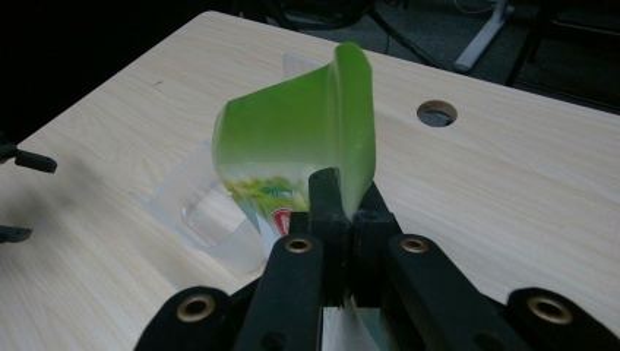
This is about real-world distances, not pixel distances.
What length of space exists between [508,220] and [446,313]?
12.50 inches

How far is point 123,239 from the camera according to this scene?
37.7cm

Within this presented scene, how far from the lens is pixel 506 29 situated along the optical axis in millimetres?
1445

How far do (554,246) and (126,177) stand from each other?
1.653 ft

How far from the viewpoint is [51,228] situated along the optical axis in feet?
1.328

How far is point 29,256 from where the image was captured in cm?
38.5

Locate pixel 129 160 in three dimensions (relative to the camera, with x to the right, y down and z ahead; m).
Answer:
(-0.258, -0.022, 0.453)

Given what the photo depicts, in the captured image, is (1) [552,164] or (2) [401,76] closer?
(1) [552,164]

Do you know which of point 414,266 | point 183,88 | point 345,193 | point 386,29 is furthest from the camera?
point 386,29

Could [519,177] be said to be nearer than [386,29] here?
Yes

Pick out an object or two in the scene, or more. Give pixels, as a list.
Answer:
- pouch (307,144)
- clear box (201,212)

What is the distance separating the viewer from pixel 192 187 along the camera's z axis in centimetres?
38.2

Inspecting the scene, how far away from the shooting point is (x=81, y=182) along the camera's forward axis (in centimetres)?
44.4

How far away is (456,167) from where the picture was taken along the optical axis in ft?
1.178

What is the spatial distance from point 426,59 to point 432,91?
110.7cm

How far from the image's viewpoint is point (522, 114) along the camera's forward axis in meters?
0.387

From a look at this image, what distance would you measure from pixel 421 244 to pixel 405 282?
13 mm

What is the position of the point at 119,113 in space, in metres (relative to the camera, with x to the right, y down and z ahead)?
(-0.314, -0.102, 0.521)
